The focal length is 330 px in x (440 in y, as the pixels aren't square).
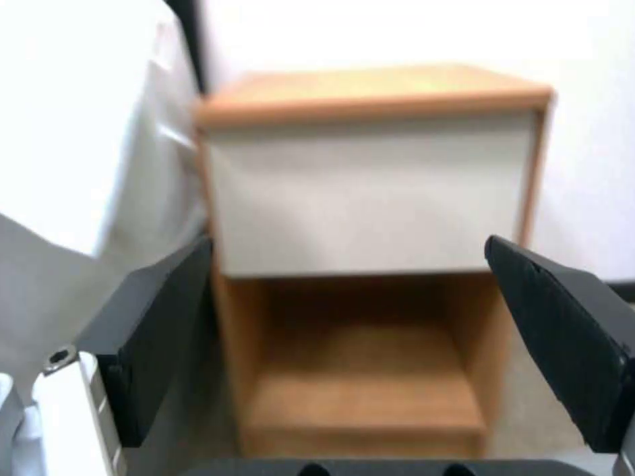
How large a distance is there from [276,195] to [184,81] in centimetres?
21.0

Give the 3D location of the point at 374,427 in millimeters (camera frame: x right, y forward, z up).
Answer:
(88, 505, -218)

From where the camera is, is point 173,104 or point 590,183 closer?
point 173,104

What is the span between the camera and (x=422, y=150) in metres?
0.35

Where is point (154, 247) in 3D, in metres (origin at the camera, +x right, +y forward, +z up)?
(-0.183, 0.370, -0.008)

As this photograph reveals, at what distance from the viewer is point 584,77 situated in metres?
0.62

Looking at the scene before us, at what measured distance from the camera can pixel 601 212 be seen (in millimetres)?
702

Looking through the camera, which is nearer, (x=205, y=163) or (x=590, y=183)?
(x=205, y=163)

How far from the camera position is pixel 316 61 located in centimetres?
63.7

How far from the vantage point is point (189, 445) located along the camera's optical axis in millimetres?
565

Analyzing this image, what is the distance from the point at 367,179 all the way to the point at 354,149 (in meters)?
0.03

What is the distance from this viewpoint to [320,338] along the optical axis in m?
0.64

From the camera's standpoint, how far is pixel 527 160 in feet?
1.15

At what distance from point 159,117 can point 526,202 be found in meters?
0.43

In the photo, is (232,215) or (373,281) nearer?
(232,215)

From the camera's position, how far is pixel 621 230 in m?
0.71

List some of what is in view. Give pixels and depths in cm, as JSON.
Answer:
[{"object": "worktop", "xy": [372, 191], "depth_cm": 37.3}]

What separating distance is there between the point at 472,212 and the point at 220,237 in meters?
0.30
